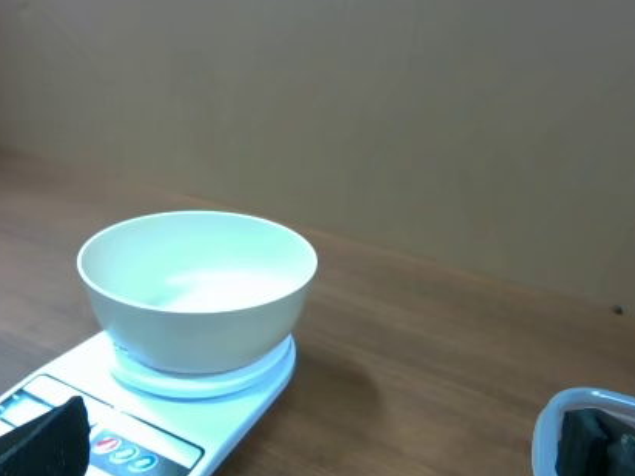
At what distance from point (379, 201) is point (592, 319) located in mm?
284

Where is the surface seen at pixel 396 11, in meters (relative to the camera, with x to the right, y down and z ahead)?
(0.090, -0.255, 0.564)

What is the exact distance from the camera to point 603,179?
0.528m

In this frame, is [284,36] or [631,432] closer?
[631,432]

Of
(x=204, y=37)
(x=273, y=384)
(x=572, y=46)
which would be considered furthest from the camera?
(x=204, y=37)

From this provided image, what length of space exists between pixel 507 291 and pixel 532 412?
20.9cm

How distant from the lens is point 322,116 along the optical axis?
64.6cm

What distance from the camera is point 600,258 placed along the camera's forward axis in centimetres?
55.5

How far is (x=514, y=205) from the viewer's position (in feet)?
1.895

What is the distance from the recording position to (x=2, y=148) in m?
0.925

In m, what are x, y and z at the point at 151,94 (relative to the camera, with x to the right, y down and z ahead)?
(-0.246, -0.213, 0.752)

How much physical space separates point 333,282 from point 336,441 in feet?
0.769

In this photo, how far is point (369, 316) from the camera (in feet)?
1.653

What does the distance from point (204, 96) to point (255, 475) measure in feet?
1.786

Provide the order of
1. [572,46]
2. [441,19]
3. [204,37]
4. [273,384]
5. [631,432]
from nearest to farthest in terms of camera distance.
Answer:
[631,432] → [273,384] → [572,46] → [441,19] → [204,37]

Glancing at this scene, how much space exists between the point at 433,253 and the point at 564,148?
0.197 meters

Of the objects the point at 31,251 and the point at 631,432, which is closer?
the point at 631,432

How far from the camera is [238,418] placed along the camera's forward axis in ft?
1.072

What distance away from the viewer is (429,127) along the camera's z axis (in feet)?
1.937

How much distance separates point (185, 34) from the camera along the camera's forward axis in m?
0.693

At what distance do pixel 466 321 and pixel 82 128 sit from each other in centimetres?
68.6

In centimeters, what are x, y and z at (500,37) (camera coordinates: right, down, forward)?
(19.4, -21.3, 52.7)

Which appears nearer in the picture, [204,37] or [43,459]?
[43,459]
